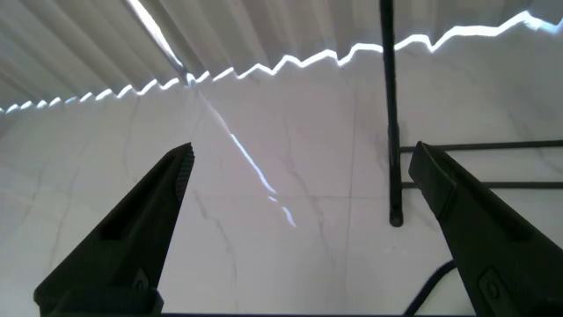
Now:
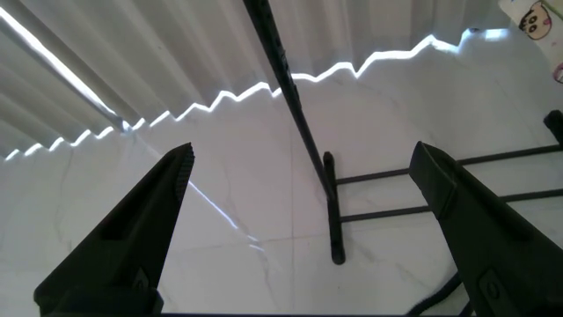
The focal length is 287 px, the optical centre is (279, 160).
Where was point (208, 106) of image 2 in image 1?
[271, 68]
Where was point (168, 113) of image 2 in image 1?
[232, 69]
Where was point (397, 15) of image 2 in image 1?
out of view
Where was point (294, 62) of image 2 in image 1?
[366, 32]
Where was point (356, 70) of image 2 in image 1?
[432, 44]
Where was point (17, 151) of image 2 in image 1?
[90, 94]
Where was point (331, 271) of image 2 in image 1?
[387, 232]
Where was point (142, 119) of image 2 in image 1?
[207, 72]
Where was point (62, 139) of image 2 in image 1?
[130, 87]
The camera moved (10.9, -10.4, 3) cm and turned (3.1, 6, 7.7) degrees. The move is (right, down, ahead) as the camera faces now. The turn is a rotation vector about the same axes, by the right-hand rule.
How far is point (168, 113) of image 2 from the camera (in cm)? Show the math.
In image 1: (232, 69)
Lens distortion: small
With the camera's turn undone = (232, 69) rotated by (-3.1, -6, -7.7) degrees = (191, 93)
Parallax in x = 191 − 168 = 23 px
Pixels from centre = 191 − 279 = -88 px
Depth = (focal length × move right − pixels from centre × move ahead) / parallax = (287 × 10.9 − (-88) × 3) / 23 = (3128.3 − (-264)) / 23 = 3392.3 / 23 = 147.5 cm
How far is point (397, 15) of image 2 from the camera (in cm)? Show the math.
In image 1: out of view, so can't triangulate
Estimated depth ≈ 113.1 cm
